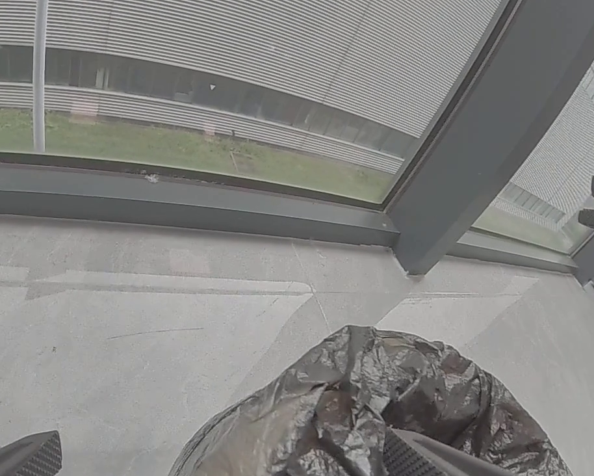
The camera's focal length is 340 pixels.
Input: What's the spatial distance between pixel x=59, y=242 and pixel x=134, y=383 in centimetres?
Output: 22.4 centimetres.
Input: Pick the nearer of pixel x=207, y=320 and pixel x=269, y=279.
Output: Pixel x=207, y=320.
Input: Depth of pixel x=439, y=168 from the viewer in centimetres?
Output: 63.4 centimetres.
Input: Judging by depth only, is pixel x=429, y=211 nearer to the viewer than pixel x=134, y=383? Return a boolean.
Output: False
